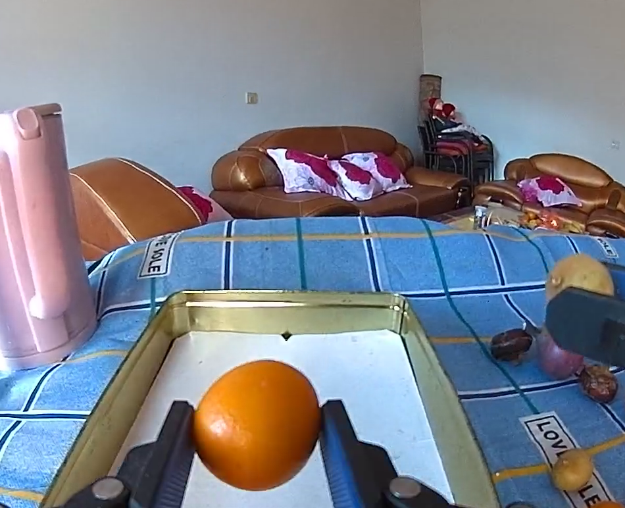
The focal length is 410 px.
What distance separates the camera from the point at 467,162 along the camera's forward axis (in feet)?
12.243

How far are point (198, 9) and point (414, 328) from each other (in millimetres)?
2835

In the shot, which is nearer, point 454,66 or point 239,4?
point 239,4

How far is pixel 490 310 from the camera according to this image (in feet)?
1.313

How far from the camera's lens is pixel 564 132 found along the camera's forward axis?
341.6cm

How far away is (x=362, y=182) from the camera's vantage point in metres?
2.726

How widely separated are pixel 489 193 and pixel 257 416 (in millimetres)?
3623

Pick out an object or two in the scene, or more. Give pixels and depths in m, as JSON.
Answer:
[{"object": "gold tray", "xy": [123, 380], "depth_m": 0.218}, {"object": "pink kettle", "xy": [14, 241], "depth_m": 0.252}, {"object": "orange", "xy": [256, 424], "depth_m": 0.095}]

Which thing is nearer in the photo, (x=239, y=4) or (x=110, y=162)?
(x=110, y=162)

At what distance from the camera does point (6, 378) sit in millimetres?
264

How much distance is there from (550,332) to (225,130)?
9.423ft

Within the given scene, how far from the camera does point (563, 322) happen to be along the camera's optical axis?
100 millimetres

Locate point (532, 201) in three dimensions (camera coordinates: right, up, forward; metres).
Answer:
(1.874, 0.495, 3.042)

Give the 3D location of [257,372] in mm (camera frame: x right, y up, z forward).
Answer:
(-15, -33, 109)

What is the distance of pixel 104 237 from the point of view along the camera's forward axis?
1.197 metres

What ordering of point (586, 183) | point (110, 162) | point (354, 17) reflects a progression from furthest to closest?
point (354, 17) → point (586, 183) → point (110, 162)

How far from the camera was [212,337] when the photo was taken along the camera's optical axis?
0.324 meters

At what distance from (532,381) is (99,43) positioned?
8.527 feet
